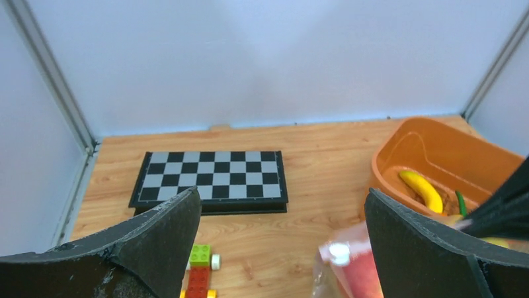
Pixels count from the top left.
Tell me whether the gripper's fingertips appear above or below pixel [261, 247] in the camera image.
above

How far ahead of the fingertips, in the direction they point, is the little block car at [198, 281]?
about 2.4 inches

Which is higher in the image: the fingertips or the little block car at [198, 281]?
the fingertips

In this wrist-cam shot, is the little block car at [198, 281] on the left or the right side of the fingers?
left

